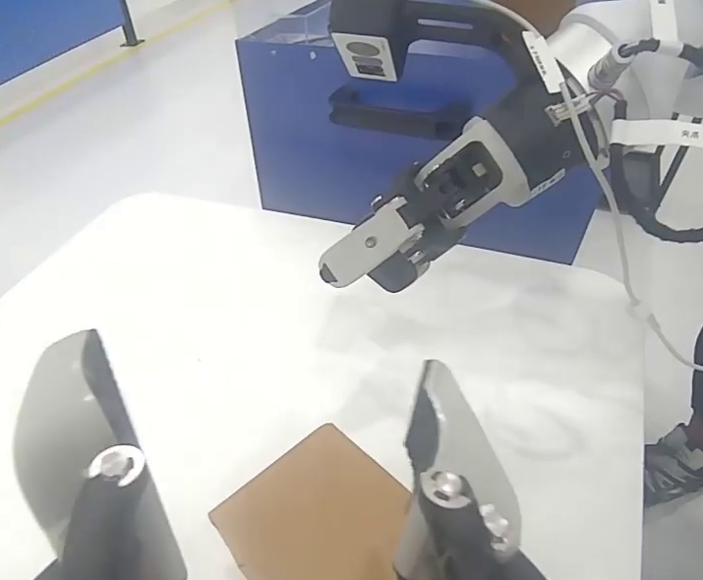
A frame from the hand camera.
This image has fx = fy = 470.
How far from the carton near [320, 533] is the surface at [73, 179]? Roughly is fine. 94 inches
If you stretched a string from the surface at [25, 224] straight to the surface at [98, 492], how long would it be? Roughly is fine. 88 inches
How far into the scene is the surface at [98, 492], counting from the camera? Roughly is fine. 3 inches
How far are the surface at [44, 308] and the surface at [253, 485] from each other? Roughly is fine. 14 inches
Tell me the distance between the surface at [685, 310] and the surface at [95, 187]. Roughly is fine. 89 inches
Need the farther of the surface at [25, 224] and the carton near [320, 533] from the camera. the surface at [25, 224]
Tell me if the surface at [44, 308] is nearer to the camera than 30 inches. yes
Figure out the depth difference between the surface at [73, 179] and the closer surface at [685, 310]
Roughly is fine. 26 inches
